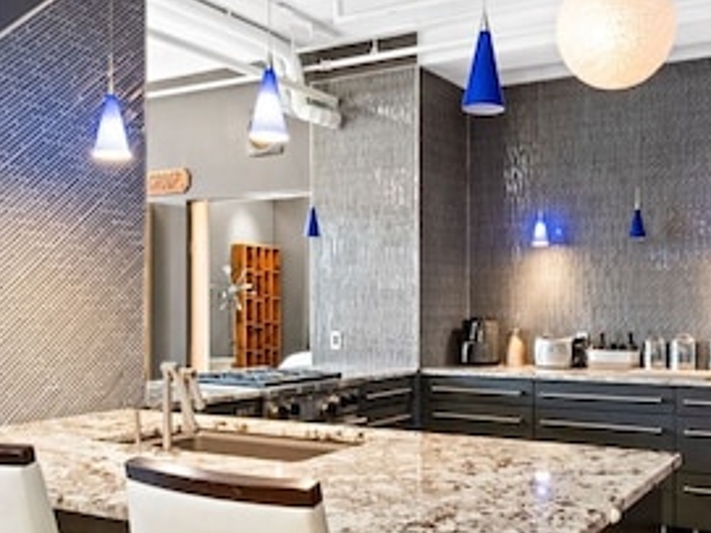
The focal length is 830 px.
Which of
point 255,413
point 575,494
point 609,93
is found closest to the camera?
point 575,494

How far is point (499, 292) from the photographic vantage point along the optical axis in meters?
5.86

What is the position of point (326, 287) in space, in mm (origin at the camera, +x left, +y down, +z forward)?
(171, 156, 5808)

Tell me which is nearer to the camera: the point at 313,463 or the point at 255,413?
the point at 313,463

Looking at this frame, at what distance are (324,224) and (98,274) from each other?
2.56m

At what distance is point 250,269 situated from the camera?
654cm

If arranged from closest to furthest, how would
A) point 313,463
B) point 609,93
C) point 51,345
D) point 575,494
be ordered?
point 575,494 < point 313,463 < point 51,345 < point 609,93

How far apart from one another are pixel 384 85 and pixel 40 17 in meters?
2.70

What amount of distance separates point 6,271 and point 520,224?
3615 millimetres

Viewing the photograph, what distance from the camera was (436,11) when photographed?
15.8 feet

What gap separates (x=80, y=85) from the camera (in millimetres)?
3379

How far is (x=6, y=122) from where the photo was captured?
3123 mm

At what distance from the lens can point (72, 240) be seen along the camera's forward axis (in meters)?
3.32

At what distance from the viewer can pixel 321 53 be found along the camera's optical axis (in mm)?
5740

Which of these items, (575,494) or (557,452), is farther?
(557,452)

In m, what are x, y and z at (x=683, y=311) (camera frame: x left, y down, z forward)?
(-2.13, 0.29, 5.14)

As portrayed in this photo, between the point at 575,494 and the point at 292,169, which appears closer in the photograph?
the point at 575,494

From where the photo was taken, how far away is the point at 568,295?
5.61m

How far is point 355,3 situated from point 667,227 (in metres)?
2.38

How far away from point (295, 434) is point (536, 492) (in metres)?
1.13

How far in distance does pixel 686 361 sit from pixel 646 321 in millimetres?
395

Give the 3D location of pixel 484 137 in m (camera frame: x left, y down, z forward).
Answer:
(-0.95, -0.91, 5.97)

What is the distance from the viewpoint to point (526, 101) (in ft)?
19.0
